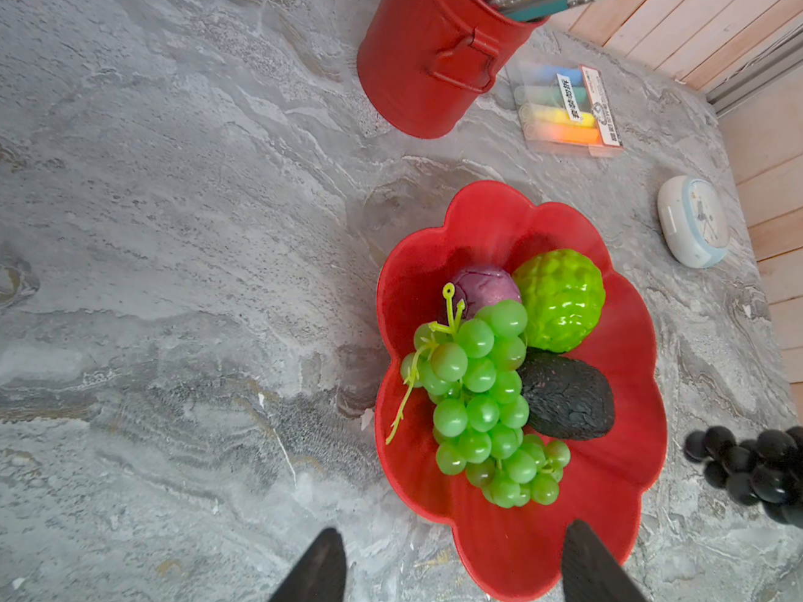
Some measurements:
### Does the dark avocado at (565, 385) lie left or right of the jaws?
right

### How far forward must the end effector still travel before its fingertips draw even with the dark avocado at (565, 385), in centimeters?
16.7 cm

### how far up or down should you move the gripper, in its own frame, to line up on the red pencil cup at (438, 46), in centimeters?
up: 11.0 cm

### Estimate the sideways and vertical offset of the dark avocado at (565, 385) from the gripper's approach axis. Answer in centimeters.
right: 7.9 cm, down: 8.0 cm

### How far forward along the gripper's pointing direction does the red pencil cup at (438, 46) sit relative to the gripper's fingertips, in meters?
0.234 m

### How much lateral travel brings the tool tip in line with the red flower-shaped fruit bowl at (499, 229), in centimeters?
right: 3.8 cm

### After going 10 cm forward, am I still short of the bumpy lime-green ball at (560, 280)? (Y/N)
Y

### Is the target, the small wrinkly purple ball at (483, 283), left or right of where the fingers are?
right

